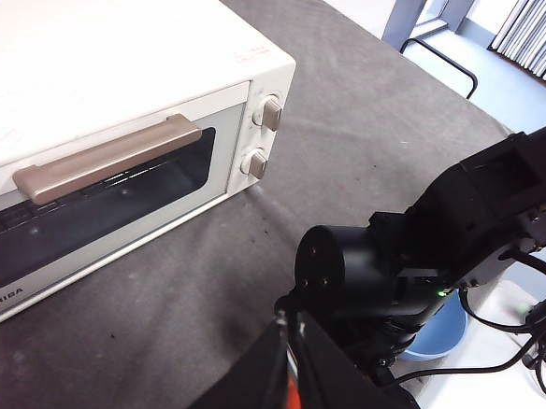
**Question:** How far away from the fingertips is the blue bowl at x=440, y=335, in m?
**Answer:** Roughly 0.399 m.

